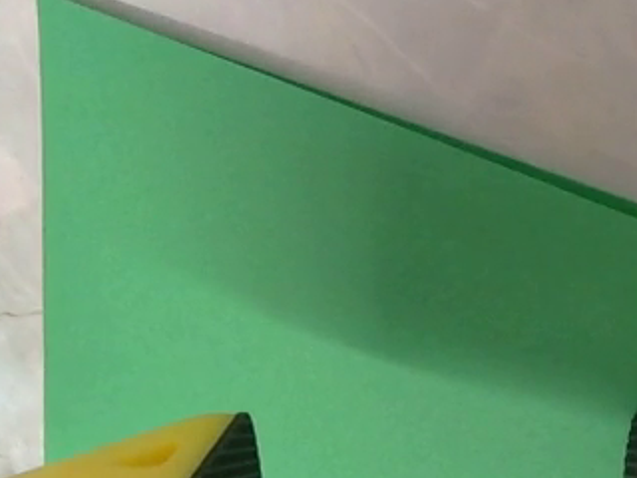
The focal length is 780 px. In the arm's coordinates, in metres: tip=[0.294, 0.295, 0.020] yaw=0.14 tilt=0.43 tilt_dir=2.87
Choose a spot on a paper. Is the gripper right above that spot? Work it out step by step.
Paper: at (383, 297)
Spot straight below the gripper: (471, 408)
Gap right in the picture ≈ -0.012 m
Gap up in the picture ≈ 0.013 m
Picture right, in the arm's axes = (cos(yaw), sin(yaw)) = (cos(0.14), sin(0.14)) = (0.990, 0.140)
Picture up, in the arm's axes = (-sin(yaw), cos(yaw)) = (-0.140, 0.990)
Move = gap right * picture right + gap up * picture up = -0.012 * (0.990, 0.140) + 0.013 * (-0.140, 0.990) = (-0.014, 0.011) m
New position = tip + move = (0.294, 0.295) + (-0.014, 0.011) = (0.280, 0.306) m
Distance to move = sqrt((-0.014)^2 + 0.011^2) = 0.018 m
Lined up (within 0.02 m)? 0.018 < 0.02, so yes
